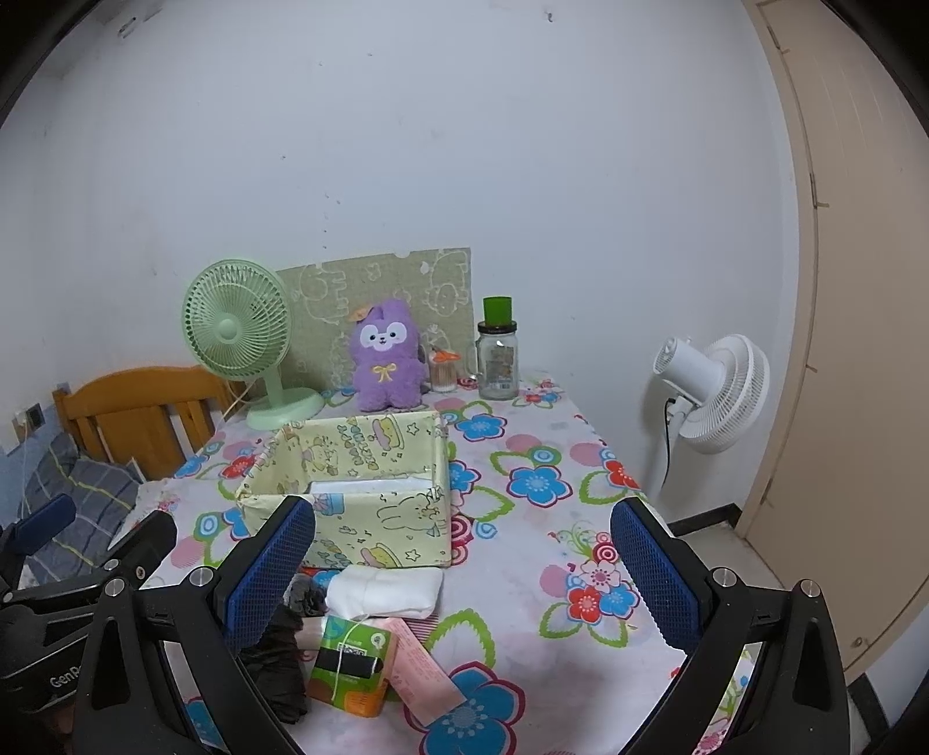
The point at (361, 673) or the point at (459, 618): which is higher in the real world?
The point at (361, 673)

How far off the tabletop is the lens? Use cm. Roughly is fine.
About 28 cm

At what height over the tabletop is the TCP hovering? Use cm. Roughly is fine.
About 19 cm

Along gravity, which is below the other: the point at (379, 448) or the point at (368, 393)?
The point at (368, 393)

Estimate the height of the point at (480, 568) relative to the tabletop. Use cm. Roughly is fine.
About 0 cm

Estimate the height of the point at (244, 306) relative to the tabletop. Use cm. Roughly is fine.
About 24 cm

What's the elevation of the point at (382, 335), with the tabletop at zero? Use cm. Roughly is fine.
About 13 cm

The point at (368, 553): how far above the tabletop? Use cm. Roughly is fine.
About 3 cm

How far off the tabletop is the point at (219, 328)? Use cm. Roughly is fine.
About 21 cm

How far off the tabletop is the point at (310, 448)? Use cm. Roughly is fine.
About 6 cm

